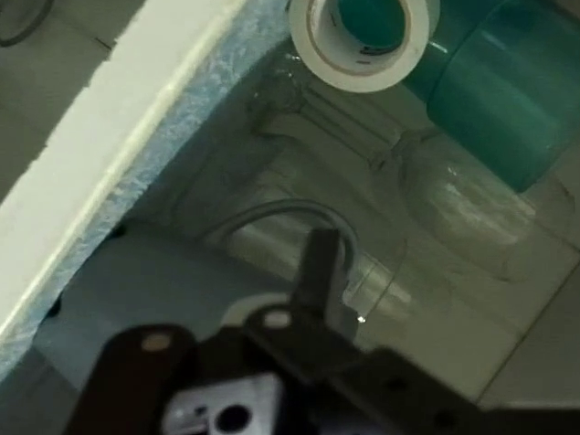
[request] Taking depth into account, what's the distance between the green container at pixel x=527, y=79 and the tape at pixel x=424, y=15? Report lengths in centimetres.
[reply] about 6.7 cm
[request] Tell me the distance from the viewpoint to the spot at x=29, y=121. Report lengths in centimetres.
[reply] about 52.3 cm
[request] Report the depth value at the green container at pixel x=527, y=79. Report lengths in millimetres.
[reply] about 289 mm
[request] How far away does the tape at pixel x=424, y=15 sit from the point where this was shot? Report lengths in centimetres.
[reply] about 25.4 cm
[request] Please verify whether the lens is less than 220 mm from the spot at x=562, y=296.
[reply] no
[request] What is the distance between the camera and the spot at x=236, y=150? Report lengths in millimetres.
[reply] about 381 mm
